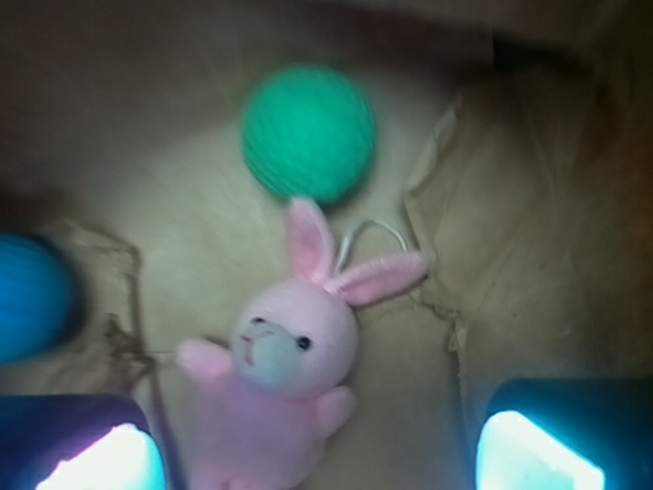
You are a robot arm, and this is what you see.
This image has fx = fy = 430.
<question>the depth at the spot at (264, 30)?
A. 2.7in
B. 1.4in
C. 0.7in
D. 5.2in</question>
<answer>D</answer>
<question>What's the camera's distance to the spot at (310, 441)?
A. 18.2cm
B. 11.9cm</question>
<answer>B</answer>
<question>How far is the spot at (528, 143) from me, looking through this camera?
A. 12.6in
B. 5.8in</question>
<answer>B</answer>
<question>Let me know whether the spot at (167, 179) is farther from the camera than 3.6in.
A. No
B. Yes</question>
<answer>B</answer>
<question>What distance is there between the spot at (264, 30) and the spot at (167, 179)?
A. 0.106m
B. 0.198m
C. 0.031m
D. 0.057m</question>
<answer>D</answer>
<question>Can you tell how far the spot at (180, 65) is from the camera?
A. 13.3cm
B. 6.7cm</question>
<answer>A</answer>
